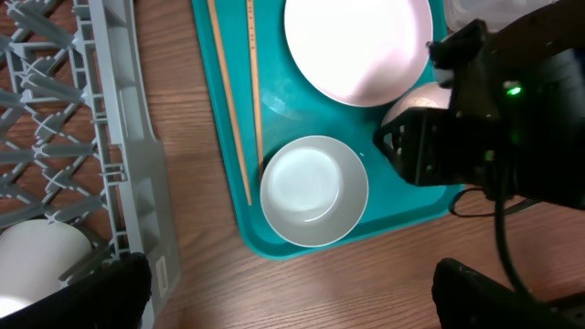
How much more must the gripper move forward for its fingers to be level with the dish rack at pixel (94, 103)? [centimeters] Tell me briefly. Approximately 21.8 centimetres.
Please find the distance between the white bowl at pixel (313, 186) and the gripper's fingertips. [centimeters] Tell me briefly. Around 26.8 centimetres to the white bowl at pixel (313, 186).
Must the jaws be moved left so they line up with the dish rack at pixel (94, 103)? Return a boolean. True
